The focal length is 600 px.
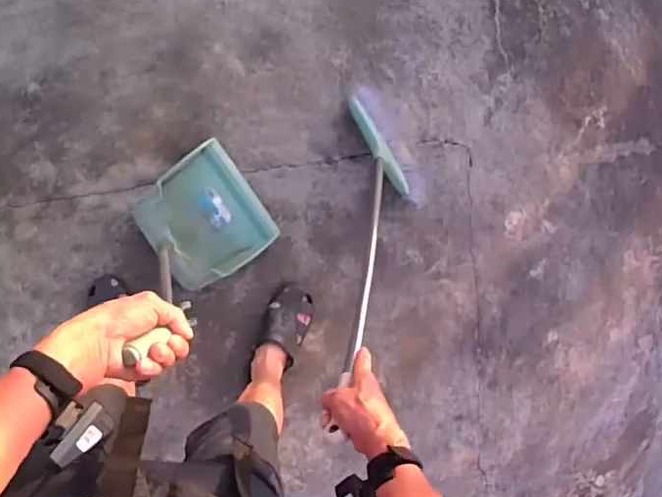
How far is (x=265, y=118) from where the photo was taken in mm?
1235

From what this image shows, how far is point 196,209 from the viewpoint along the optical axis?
1180mm

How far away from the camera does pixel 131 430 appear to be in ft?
1.97

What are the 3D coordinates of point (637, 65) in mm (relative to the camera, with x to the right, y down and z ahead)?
(830, -429, 1366)

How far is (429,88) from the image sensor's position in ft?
4.20

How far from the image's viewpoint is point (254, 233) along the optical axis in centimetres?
120.1

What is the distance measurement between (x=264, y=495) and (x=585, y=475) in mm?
1121

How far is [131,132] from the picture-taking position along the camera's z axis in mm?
1170

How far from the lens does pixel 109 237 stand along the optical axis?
1172mm

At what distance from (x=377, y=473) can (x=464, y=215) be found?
33.18 inches

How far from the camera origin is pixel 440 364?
135.2 cm

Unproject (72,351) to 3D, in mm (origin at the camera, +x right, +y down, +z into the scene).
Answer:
(-209, 88, 458)

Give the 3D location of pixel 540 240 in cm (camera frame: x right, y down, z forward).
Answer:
(50.0, -1.0, 135.8)

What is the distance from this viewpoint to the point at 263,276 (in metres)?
1.23
